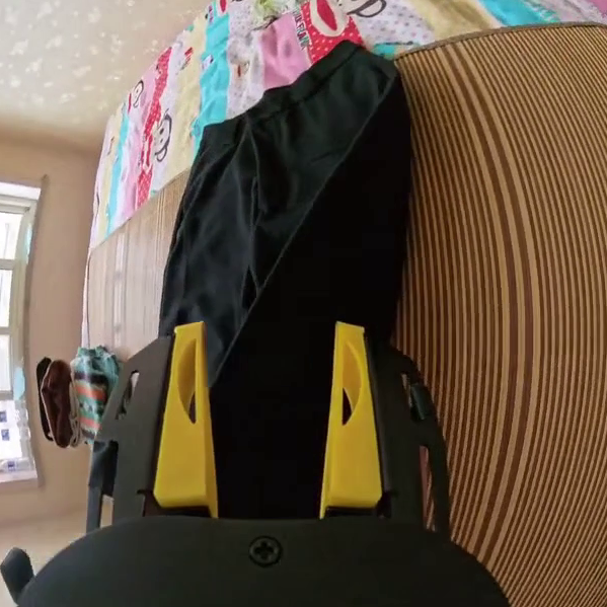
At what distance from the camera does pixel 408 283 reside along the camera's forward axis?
0.875ft

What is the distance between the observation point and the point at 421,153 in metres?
0.259

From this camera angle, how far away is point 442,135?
0.244m

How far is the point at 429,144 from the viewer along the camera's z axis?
25.4 cm

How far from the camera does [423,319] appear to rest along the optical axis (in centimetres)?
25.4

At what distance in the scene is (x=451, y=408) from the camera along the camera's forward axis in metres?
0.228

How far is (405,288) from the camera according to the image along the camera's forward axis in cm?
26.8
